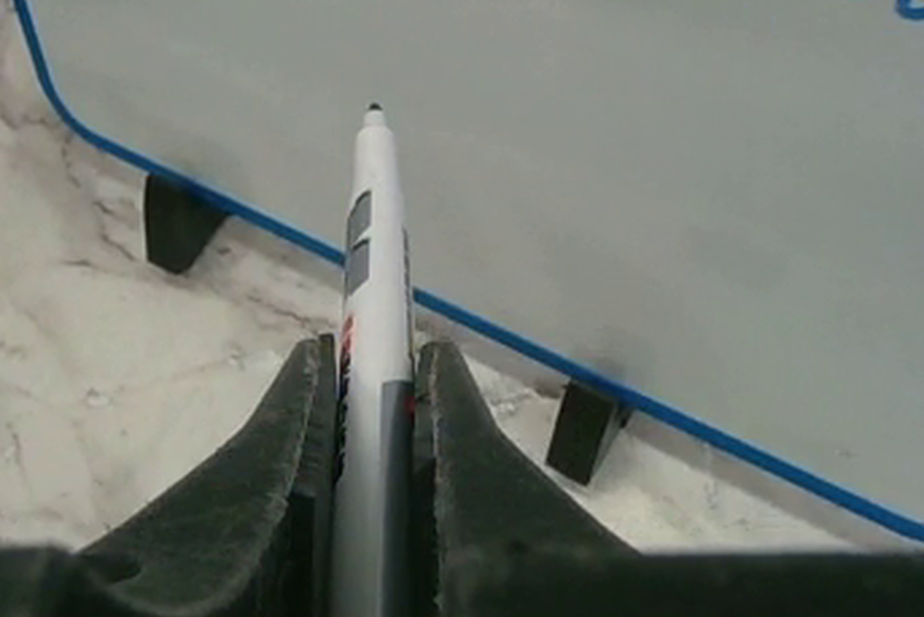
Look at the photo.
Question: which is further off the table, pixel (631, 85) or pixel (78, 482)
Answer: pixel (631, 85)

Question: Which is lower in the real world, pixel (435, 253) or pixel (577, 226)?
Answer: pixel (435, 253)

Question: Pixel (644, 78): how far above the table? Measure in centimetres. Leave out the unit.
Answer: 10.8

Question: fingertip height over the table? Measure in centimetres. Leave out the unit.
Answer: 14.3

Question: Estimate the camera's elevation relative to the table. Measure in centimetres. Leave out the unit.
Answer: 28.0

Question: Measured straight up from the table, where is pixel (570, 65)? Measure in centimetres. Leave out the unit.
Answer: 10.6

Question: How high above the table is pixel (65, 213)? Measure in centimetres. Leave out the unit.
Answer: 0.0

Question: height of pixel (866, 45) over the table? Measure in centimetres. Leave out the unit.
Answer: 12.9

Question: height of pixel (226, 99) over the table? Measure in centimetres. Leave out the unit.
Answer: 5.8

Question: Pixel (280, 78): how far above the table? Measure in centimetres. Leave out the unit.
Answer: 7.2

